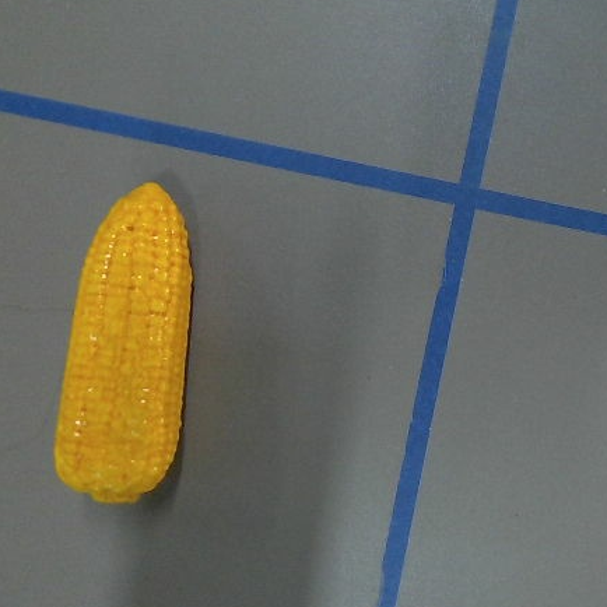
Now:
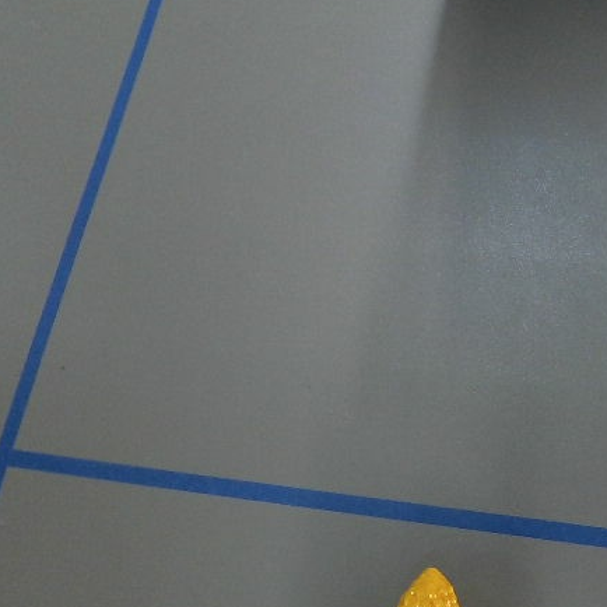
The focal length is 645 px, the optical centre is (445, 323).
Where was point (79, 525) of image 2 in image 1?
out of view
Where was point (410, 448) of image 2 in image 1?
[146, 54]
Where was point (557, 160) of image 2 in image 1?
out of view
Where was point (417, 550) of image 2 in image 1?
[148, 172]
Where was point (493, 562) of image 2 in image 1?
[235, 192]
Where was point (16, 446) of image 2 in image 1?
out of view
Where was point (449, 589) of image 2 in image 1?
[168, 203]
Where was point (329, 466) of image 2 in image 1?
[44, 67]
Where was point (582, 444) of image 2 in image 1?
[354, 68]
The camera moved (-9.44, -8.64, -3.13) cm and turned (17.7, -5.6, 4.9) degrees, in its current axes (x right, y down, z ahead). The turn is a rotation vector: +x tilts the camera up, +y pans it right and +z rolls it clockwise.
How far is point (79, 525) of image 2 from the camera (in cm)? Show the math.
Same point in image 1: out of view, so can't triangulate
Estimated depth ≈ 36.6 cm
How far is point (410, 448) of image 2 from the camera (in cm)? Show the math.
Same point in image 1: (146, 54)
Lens distortion: small
Without the rotation = (146, 54) rotated by (-17.7, 5.6, -4.9) degrees = (225, 294)
Disparity in x = 225 - 410 = -185 px
Pixels from centre = 225 - 445 = -220 px
Depth = (focal length × move right - pixels from centre × move ahead) / disparity = (645 × (-9.44) - (-220) × (-3.13)) / (-185) = (-6088.8 - 688.6) / (-185) = -6777.4 / (-185) = 36.6 cm
